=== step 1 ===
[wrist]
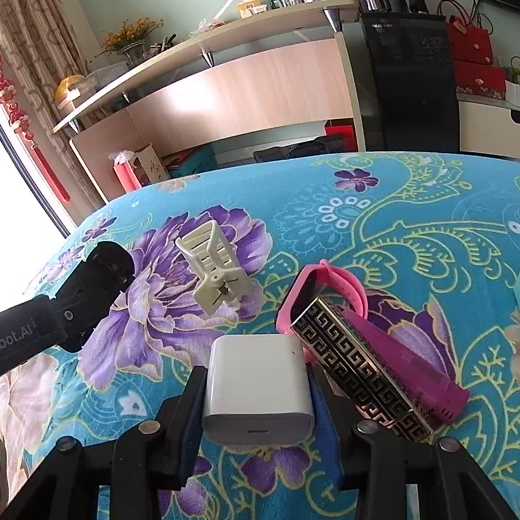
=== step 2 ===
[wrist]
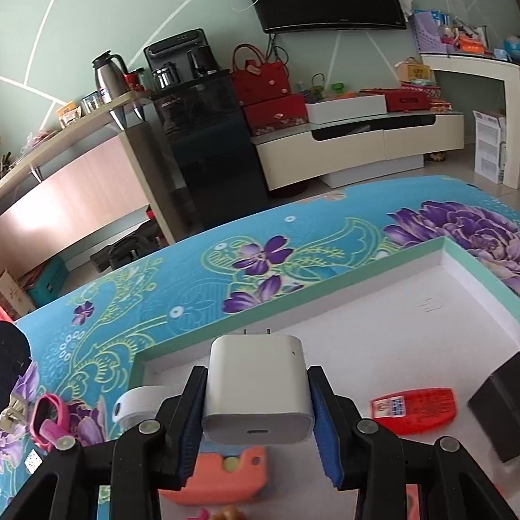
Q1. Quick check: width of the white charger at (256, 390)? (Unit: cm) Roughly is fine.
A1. Roughly 4 centimetres.

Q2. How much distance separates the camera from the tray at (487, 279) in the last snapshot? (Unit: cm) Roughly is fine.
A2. Roughly 16 centimetres.

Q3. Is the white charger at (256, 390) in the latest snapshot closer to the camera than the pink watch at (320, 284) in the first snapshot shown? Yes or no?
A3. Yes.

